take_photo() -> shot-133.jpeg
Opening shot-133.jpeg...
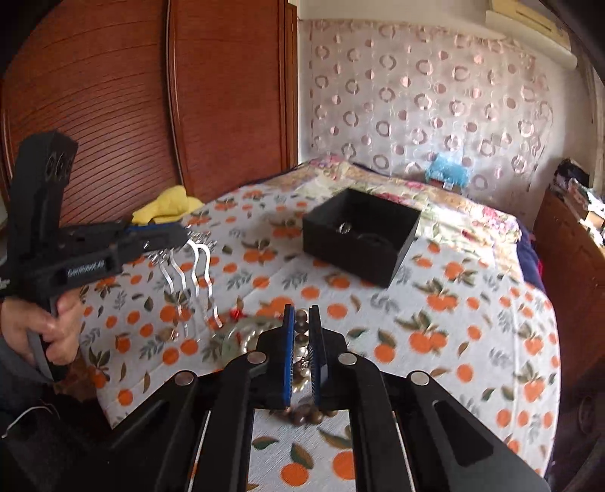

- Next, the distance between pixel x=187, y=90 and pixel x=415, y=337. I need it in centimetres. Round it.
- 105 centimetres
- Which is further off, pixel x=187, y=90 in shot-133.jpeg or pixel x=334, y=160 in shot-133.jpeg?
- pixel x=334, y=160 in shot-133.jpeg
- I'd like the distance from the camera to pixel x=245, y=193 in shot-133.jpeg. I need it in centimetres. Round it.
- 49 centimetres
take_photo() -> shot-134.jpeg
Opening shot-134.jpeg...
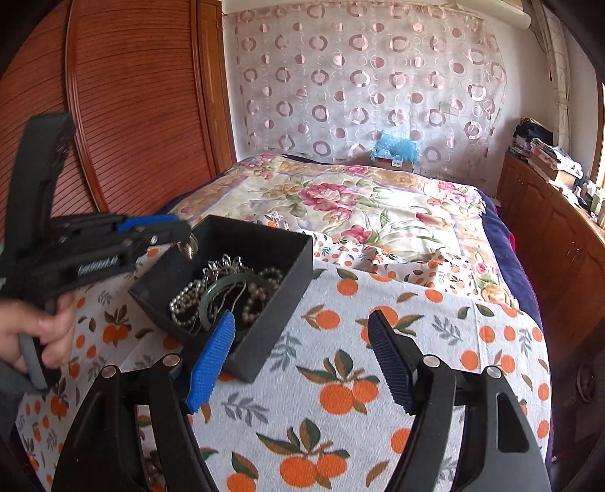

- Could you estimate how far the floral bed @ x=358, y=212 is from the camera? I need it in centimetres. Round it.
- 88 centimetres
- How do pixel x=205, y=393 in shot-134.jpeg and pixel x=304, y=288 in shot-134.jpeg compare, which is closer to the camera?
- pixel x=205, y=393 in shot-134.jpeg
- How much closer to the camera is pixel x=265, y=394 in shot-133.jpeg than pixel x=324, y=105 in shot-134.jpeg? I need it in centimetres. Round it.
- 155 centimetres
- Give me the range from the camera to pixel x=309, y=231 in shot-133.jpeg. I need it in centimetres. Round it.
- 29 centimetres
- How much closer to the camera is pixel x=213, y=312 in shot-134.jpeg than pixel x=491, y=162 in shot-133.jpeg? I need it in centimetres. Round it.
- 113 centimetres
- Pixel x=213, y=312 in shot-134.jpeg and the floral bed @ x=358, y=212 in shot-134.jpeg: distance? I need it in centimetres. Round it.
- 78 centimetres
